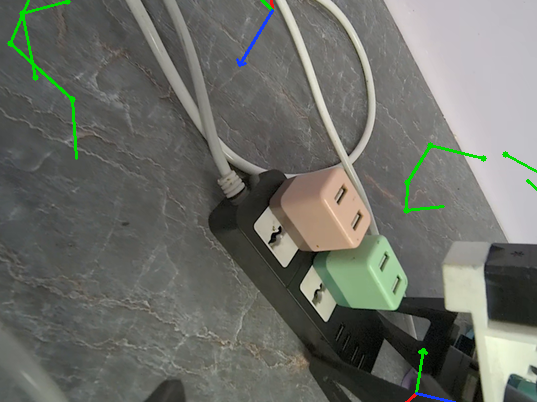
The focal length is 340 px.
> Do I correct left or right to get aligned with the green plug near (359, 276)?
right
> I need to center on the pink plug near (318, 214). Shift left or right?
right
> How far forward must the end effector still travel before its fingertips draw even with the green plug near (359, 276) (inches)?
4
